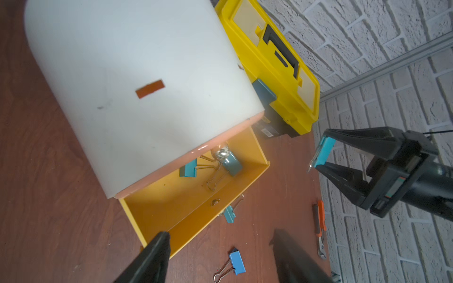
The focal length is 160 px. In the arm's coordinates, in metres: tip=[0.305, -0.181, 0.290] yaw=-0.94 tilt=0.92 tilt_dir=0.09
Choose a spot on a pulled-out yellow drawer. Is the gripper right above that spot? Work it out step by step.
Pulled-out yellow drawer: pixel (172, 206)
Where the gripper would land: (156, 211)
Error right in the image ≈ 0.023 m
Error up in the image ≈ 0.006 m
Image right, in the arm's axes = (cos(yaw), sin(yaw)) = (cos(-0.94), sin(-0.94)) = (0.590, -0.808)
Image up, in the arm's axes = (-sin(yaw), cos(yaw)) = (0.808, 0.590)
Move = error right · image right + error up · image up = 0.023 · (0.590, -0.808) + 0.006 · (0.808, 0.590) = (0.018, -0.015) m
Goal = tip + move = (0.305, -0.181) + (0.018, -0.015) = (0.323, -0.196) m
Length of the move = √(0.018² + (-0.015)²) = 0.023 m
Lined up (within 0.02 m)? 0.023 ≥ 0.02, so no
